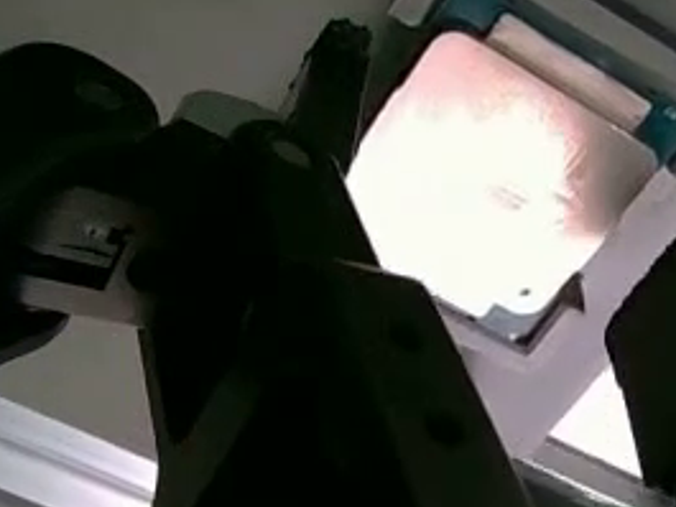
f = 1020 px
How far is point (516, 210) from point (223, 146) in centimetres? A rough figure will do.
Best guess: 7 cm.
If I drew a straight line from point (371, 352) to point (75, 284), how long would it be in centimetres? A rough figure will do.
roughly 4 cm
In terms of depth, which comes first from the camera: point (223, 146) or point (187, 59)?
Point (223, 146), it seems.
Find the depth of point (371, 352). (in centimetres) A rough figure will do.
It's 8 cm away.
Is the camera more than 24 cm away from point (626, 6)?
No.
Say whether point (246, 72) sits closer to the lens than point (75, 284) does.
No.
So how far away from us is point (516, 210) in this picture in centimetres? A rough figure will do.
About 16 cm.
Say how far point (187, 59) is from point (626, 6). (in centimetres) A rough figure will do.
7 cm
